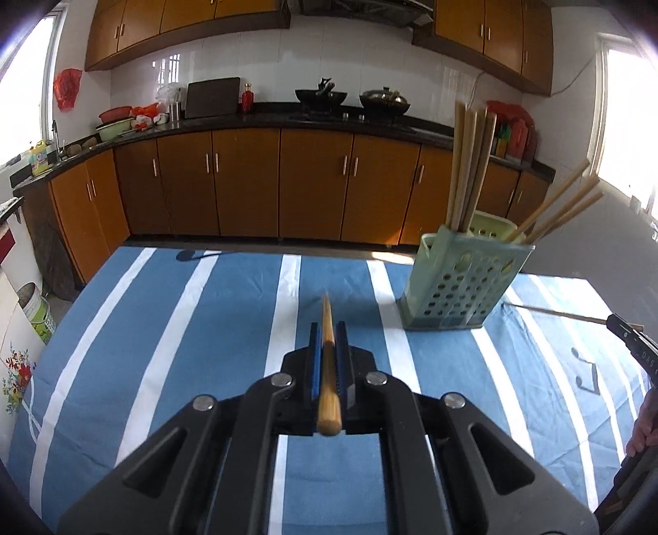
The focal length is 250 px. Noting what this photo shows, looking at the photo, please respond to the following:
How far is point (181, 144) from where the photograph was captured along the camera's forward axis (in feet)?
3.679

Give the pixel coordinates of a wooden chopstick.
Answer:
(328, 362)

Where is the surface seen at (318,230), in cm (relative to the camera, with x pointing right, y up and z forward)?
(-5.5, 23.1, 152.9)

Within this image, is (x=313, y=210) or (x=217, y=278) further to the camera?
(x=313, y=210)

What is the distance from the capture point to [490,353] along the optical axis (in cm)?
27.3

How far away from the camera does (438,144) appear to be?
3.937ft

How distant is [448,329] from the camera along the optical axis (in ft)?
0.991

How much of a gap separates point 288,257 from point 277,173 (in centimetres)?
105.1

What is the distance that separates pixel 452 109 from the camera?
59.80 inches

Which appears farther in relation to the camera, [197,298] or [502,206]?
[502,206]

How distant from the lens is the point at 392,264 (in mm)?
409

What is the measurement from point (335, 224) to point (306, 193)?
0.856ft

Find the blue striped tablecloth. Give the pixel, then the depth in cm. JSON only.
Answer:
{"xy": [165, 350], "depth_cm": 23.1}

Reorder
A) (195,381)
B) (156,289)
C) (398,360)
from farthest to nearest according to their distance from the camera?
(156,289)
(398,360)
(195,381)

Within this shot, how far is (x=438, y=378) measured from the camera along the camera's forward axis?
24.3 centimetres

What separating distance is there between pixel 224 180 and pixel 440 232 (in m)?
1.354

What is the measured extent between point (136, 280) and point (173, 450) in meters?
0.373

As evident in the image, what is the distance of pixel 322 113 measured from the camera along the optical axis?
132.1 cm

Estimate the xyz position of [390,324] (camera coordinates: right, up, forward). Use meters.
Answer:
(0.078, -0.070, 0.306)
